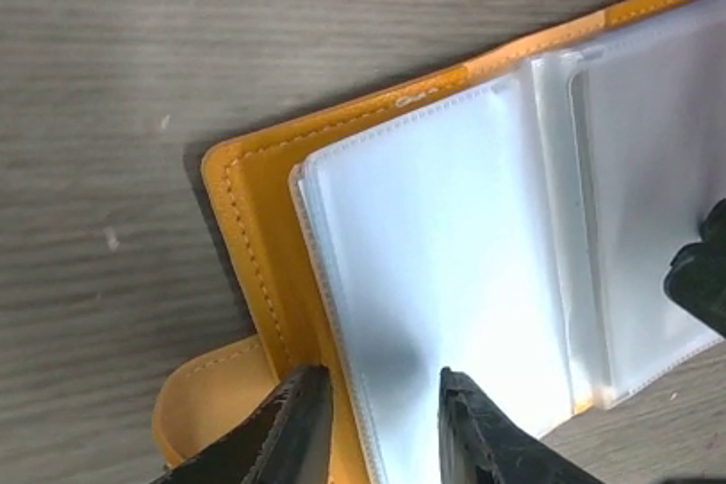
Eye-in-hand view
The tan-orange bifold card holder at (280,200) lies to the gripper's left.
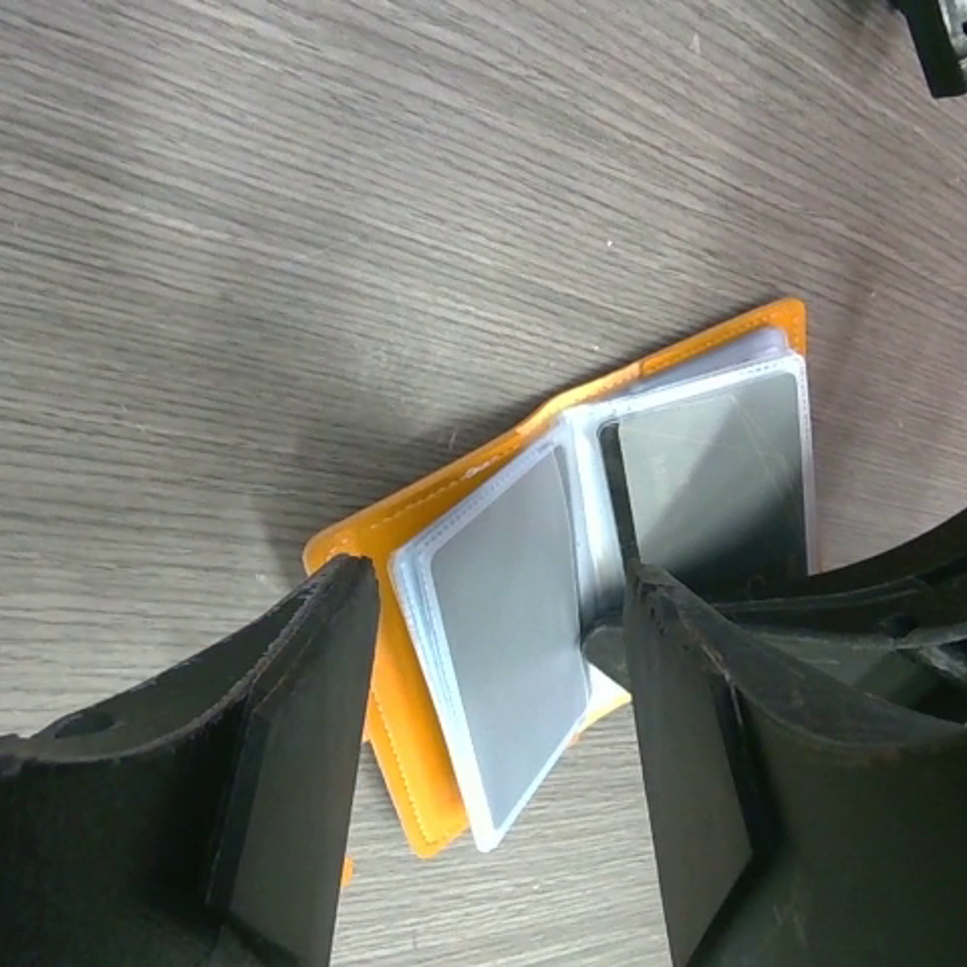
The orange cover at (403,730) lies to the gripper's left.
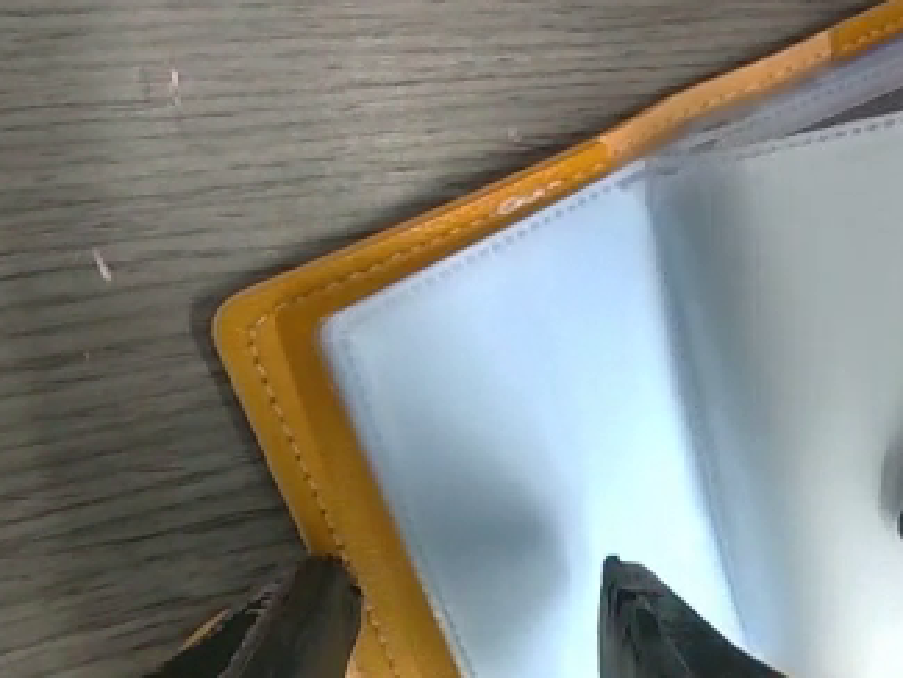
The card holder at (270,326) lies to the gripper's left.
